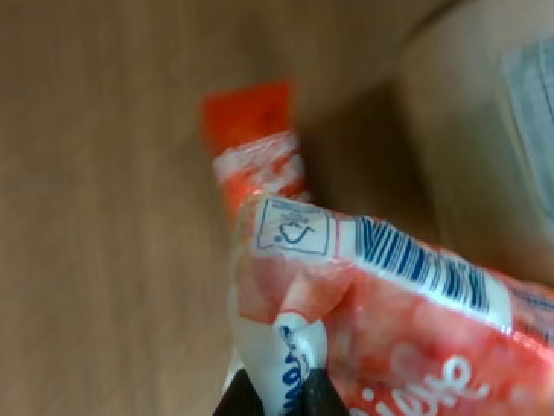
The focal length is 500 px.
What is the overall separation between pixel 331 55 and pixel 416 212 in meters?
0.058

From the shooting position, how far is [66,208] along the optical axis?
19.3cm

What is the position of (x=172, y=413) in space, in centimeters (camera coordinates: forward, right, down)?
(18.9, -4.0, 7.9)

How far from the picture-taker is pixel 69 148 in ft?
0.624

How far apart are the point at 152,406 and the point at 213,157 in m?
0.099

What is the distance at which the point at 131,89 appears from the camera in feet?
0.594

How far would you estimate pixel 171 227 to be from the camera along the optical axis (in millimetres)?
182

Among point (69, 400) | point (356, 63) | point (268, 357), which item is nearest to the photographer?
point (268, 357)

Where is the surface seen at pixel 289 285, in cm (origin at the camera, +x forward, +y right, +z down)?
(8.2, 0.2, 1.3)

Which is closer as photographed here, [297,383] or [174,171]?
[297,383]

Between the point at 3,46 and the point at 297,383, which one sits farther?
the point at 3,46

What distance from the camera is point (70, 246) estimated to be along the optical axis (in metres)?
0.194

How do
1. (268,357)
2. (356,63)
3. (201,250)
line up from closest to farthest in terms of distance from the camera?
(268,357), (356,63), (201,250)

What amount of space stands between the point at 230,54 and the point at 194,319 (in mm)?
96

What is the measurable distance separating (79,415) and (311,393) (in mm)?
157

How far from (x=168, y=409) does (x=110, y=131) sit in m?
0.107

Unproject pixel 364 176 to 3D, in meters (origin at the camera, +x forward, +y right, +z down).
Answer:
(0.161, 0.029, -0.010)

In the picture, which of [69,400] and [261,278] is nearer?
[261,278]

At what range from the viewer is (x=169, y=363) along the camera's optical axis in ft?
0.614

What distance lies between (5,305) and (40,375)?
32mm

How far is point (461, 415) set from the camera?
0.099 metres

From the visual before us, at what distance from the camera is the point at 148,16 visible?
0.580 feet

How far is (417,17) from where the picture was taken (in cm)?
15.3
